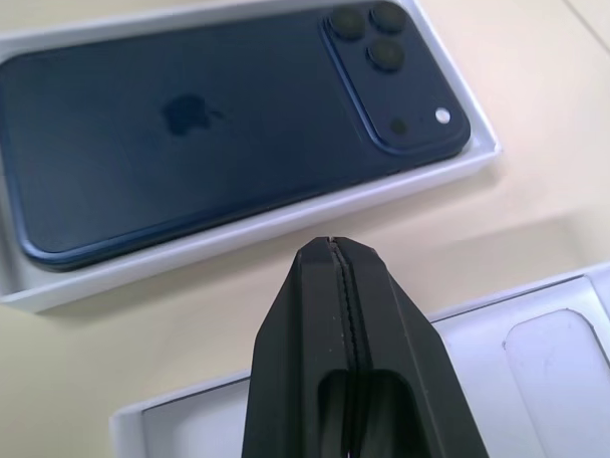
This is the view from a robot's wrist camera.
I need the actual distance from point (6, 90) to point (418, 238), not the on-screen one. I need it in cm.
~15.3 cm.
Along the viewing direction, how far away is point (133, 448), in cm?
~10.8 cm.
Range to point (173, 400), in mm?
~116 mm.
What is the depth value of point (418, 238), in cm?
~14.8 cm.
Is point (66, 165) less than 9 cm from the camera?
No.
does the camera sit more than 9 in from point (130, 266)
No.
